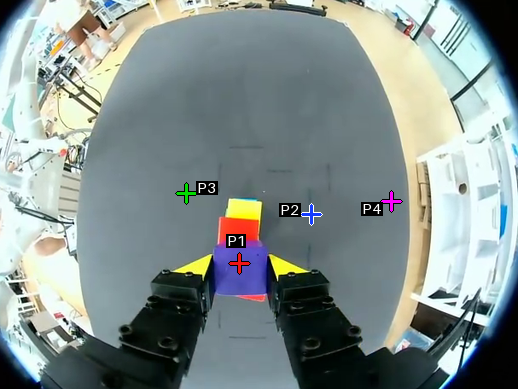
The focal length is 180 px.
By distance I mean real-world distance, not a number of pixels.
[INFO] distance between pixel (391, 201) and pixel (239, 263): 286 mm
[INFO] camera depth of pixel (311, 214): 250 mm
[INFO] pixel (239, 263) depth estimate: 107 mm
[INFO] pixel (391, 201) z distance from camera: 254 mm
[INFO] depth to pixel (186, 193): 252 mm
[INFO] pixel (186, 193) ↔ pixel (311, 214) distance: 182 mm
